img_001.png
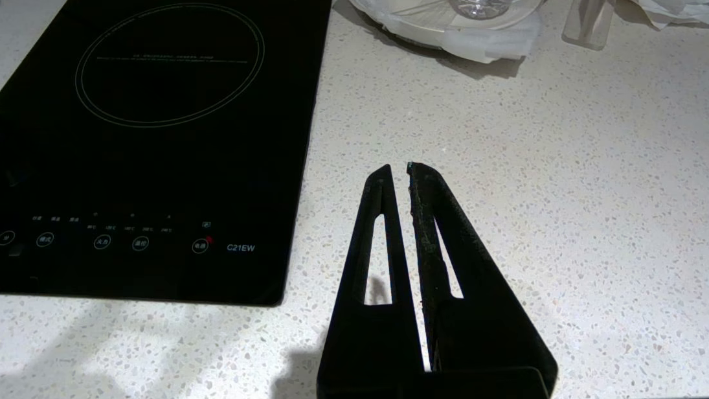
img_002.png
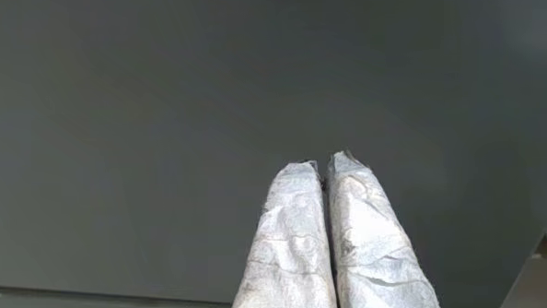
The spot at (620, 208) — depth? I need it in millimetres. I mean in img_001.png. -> 344 mm
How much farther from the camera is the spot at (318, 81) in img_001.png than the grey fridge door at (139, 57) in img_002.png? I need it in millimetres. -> 151 mm
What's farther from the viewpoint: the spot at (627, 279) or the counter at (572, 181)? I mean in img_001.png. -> the counter at (572, 181)
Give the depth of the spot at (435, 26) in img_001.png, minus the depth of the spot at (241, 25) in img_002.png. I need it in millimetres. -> 159 mm
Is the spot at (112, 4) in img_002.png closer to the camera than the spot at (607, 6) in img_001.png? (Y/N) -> Y
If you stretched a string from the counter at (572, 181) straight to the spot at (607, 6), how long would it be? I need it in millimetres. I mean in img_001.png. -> 262 mm
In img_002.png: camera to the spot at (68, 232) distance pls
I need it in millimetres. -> 372 mm
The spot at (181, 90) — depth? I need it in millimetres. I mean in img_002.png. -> 286 mm
